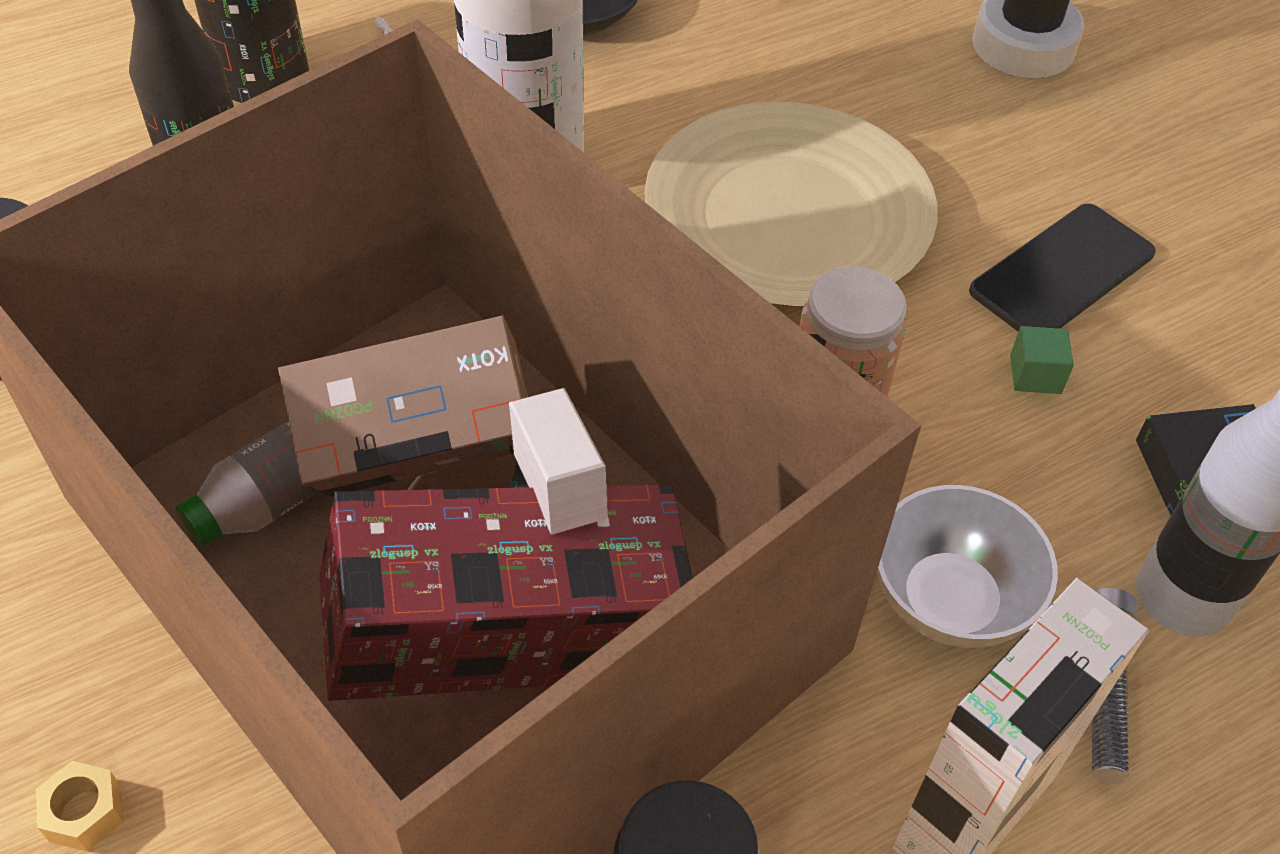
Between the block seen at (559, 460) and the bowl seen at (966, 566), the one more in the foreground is the block.
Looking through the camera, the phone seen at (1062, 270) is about 1015 mm away.
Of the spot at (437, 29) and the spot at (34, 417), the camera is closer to the spot at (34, 417).
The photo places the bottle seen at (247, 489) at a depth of 834 mm.
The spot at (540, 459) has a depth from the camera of 667 mm.
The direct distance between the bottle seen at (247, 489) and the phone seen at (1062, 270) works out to 589 mm.
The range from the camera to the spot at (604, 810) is 694 mm.
